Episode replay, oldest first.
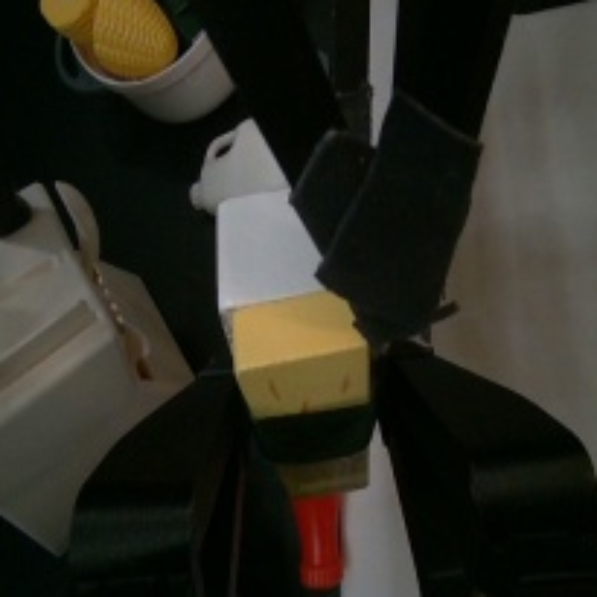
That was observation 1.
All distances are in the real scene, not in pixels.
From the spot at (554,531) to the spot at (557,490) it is 0.2 inches.
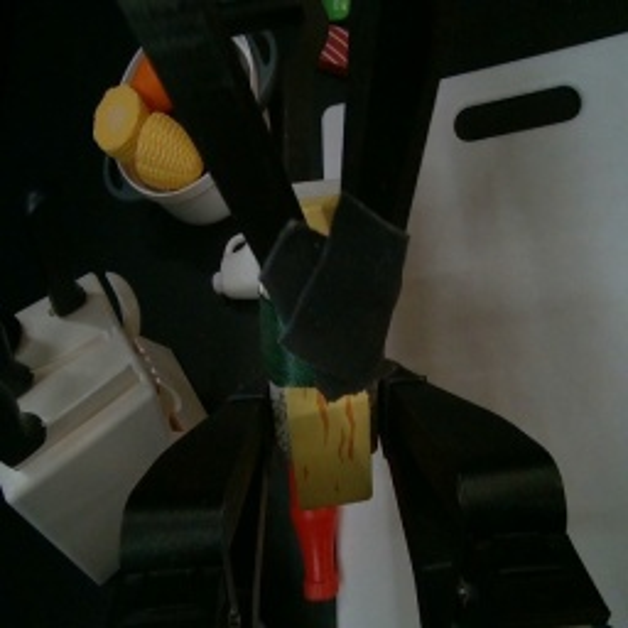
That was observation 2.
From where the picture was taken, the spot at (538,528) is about 2.8 inches away.
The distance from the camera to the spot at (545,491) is 2.9 inches.
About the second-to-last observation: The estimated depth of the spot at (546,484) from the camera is 2.9 inches.
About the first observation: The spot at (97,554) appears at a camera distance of 2.8 inches.
